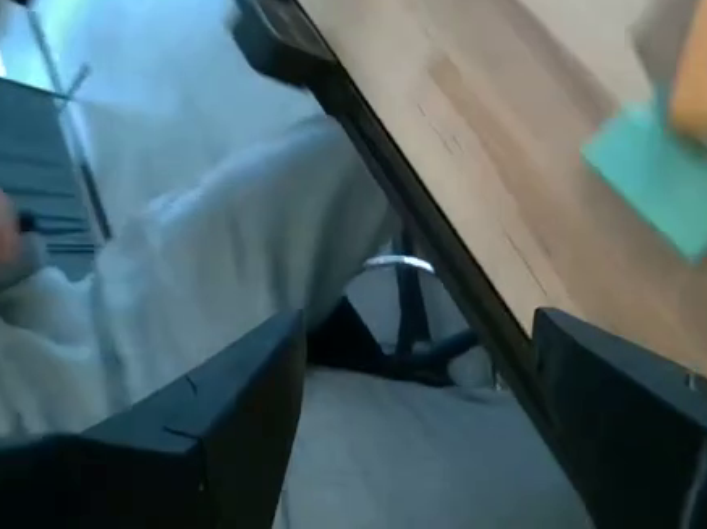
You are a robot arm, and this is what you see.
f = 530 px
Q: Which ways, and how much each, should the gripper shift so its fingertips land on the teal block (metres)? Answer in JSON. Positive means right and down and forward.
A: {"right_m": 0.099, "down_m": -0.007, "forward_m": 0.098}
